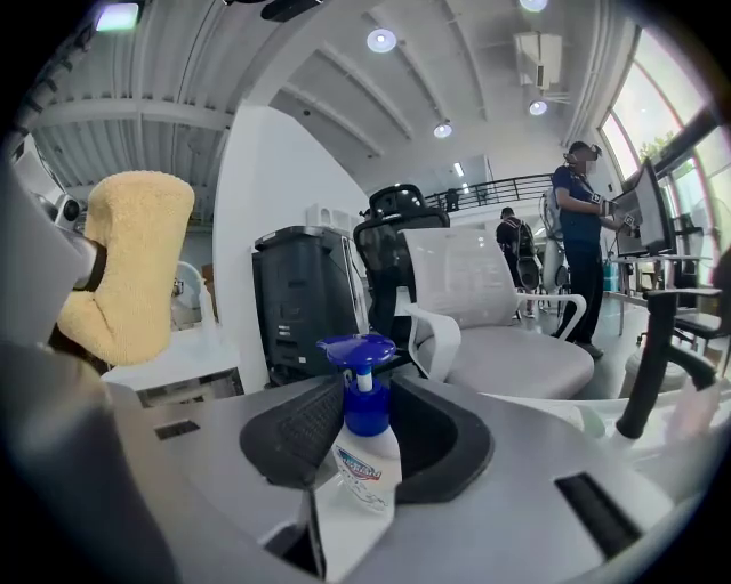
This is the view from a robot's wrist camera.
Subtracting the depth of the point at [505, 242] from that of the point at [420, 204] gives -1.13 m.
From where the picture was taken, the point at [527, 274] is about 1.86 m away.
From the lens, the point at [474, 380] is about 0.30 m away.
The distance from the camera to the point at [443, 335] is 0.29 m.
